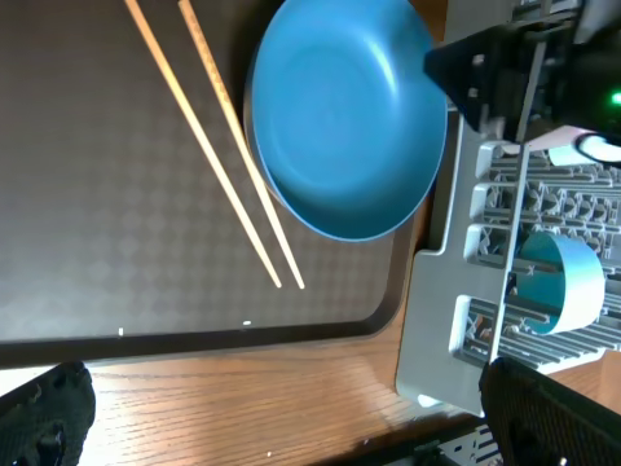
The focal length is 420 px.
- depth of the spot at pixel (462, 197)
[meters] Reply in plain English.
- The estimated depth of the spot at pixel (462, 197) from the camera is 0.417 metres.
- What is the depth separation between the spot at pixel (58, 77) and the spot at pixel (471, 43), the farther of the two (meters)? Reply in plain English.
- The depth of the spot at pixel (471, 43) exceeds that of the spot at pixel (58, 77) by 0.042 metres.
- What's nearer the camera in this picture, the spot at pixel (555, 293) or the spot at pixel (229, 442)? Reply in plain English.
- Checking the spot at pixel (555, 293) against the spot at pixel (229, 442), the one with less depth is the spot at pixel (229, 442).
